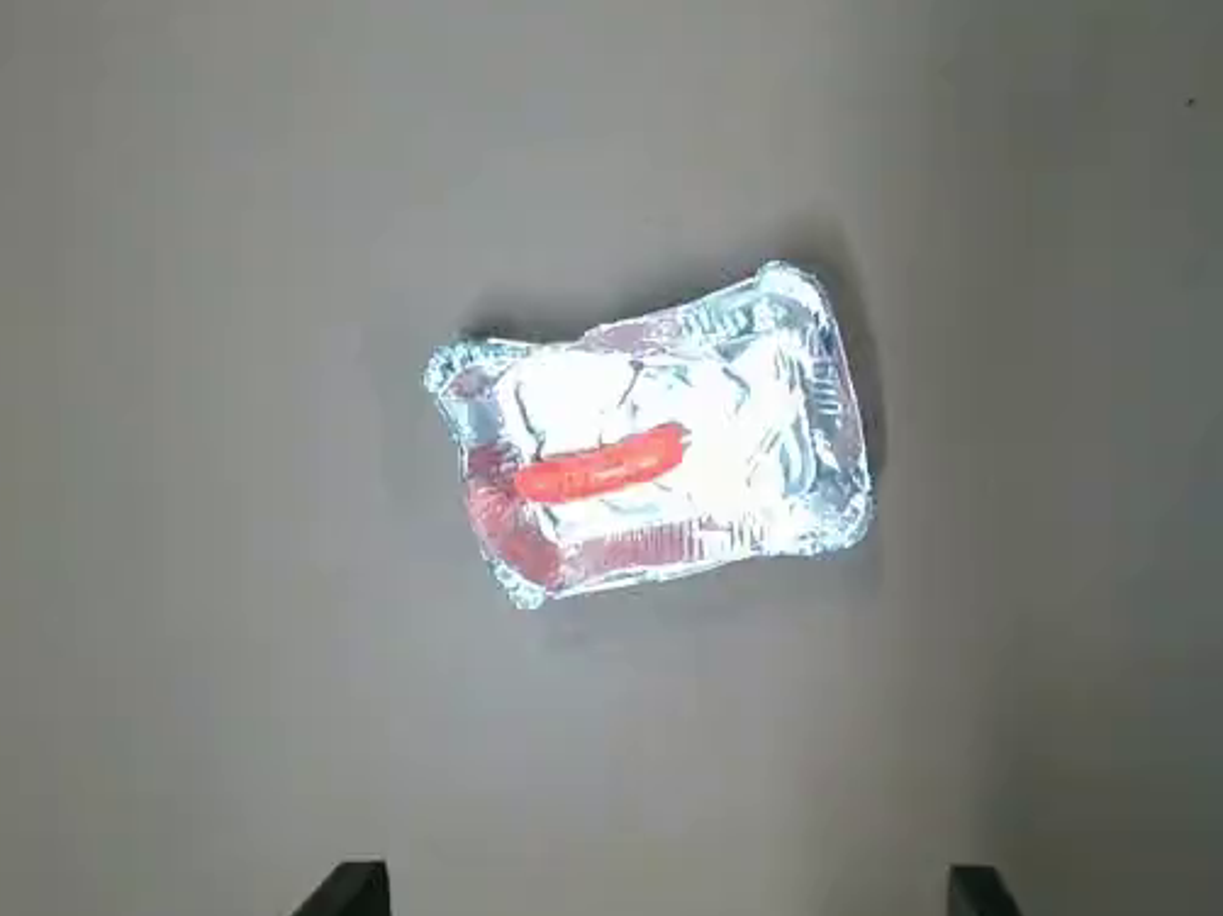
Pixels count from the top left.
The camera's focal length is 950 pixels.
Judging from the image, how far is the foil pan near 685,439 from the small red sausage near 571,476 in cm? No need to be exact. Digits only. 7
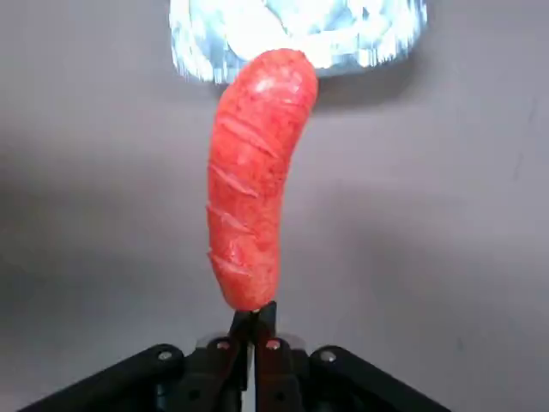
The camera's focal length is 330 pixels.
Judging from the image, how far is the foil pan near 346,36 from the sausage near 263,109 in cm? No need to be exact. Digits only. 16
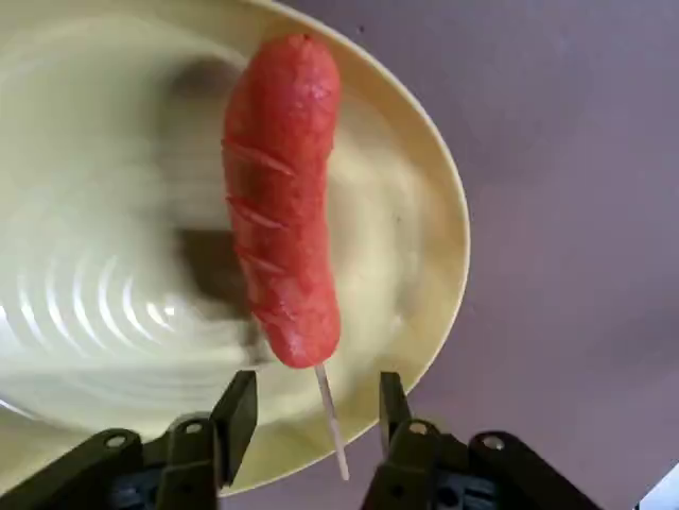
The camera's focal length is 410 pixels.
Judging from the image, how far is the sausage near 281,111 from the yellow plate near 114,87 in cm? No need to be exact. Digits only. 5
